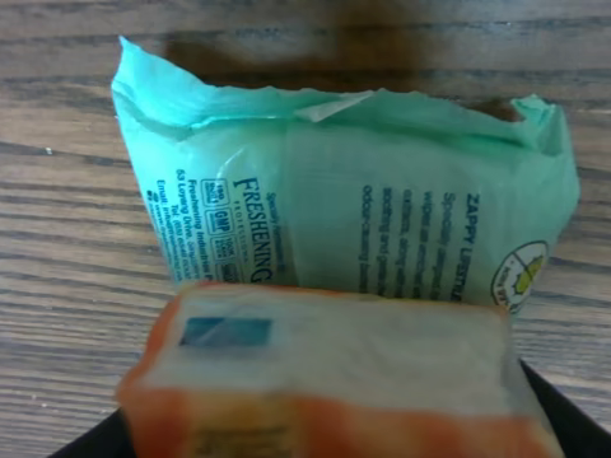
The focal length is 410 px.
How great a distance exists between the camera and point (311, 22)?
80 millimetres

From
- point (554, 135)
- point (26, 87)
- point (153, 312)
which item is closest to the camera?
point (554, 135)

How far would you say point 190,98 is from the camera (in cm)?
7.1

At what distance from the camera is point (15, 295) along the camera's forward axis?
118 millimetres

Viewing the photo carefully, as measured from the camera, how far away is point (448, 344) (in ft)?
0.21

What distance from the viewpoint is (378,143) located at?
6.8 centimetres

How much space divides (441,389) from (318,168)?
0.04 metres

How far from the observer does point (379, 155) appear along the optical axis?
68mm

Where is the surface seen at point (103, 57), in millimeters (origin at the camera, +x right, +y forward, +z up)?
(-41, 88, 35)

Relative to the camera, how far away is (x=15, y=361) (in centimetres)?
13.0

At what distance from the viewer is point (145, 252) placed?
0.11m

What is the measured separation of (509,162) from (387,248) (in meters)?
0.03

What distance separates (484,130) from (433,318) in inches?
1.30

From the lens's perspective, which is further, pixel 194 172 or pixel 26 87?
pixel 26 87

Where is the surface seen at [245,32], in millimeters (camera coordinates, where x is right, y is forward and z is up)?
(-12, 82, 39)

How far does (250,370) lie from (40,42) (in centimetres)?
8.0

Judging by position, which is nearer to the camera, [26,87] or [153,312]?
[26,87]

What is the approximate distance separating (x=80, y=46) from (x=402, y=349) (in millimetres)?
86

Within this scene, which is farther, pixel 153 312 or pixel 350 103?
pixel 153 312

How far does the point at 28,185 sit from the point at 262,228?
2.60 inches

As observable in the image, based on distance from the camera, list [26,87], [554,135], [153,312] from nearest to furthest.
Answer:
[554,135]
[26,87]
[153,312]

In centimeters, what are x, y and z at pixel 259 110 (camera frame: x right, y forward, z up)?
(-0.8, 7.1, 2.0)

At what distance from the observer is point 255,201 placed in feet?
0.24
